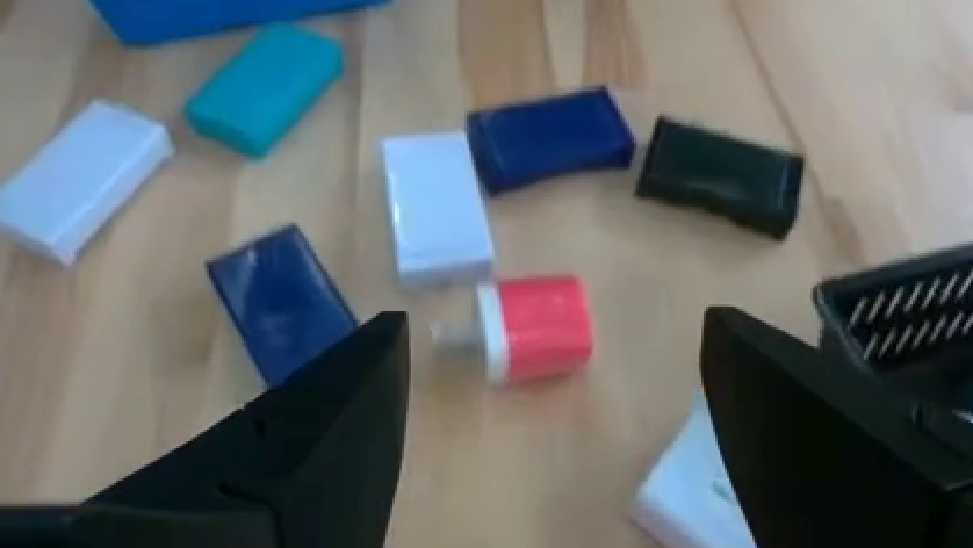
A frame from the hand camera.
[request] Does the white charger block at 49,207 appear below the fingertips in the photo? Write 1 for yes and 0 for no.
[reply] 0.
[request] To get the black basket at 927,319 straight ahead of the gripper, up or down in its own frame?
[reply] Down.
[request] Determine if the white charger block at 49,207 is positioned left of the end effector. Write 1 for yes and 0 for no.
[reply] 1
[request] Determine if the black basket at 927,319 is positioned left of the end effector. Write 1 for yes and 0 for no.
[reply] 0
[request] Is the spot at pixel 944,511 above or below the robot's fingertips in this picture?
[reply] Below.
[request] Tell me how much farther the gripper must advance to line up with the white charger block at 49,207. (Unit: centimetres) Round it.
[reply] Roughly 15 centimetres.
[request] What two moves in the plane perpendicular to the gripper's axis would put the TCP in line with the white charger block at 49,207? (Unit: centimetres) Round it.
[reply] 17 centimetres left, then 3 centimetres down.
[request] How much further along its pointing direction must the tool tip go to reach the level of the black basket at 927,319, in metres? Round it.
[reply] About 0.13 metres.
